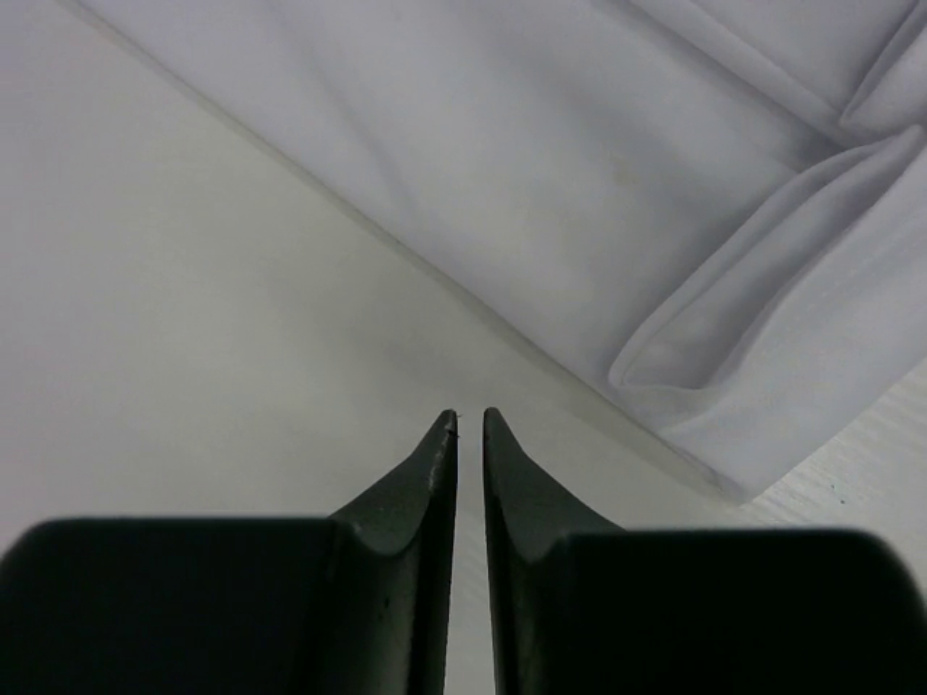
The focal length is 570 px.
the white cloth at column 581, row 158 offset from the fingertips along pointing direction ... 6.4 cm
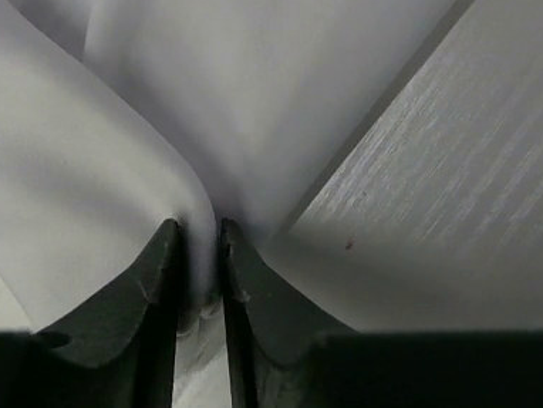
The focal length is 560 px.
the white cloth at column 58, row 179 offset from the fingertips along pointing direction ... 2.2 cm
